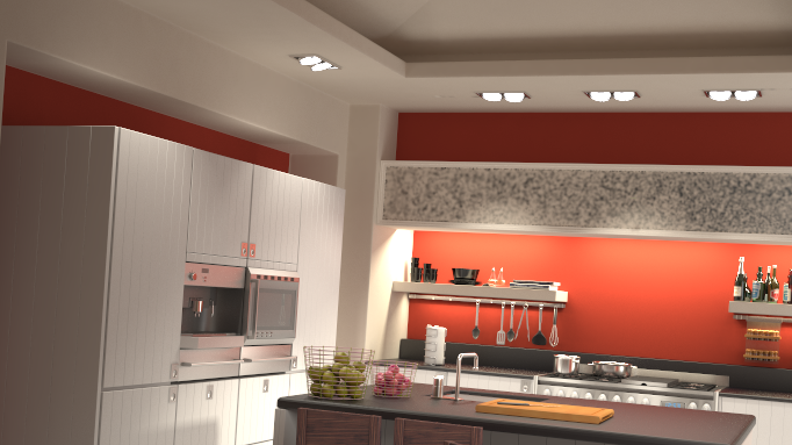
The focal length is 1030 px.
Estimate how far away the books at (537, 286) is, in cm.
814.7
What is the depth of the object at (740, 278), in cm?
755.1
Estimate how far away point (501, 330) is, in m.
8.426
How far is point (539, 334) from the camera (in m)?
8.292
